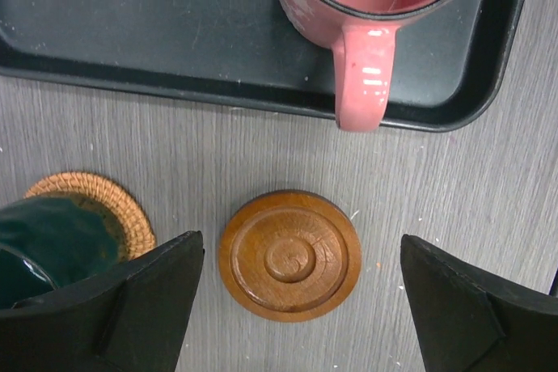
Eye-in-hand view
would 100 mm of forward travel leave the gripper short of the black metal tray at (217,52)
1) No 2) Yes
2
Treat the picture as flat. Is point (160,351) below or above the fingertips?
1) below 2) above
1
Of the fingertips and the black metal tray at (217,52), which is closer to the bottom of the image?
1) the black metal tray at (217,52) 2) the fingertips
2
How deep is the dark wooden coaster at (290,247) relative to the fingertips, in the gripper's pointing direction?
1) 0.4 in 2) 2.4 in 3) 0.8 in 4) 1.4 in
2
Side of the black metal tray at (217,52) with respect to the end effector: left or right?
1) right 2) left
2
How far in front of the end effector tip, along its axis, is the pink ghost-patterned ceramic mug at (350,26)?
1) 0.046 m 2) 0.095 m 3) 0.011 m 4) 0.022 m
1
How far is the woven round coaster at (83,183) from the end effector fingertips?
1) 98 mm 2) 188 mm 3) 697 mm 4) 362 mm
2
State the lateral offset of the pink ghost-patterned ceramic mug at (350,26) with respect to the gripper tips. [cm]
Right by 1.8 cm.
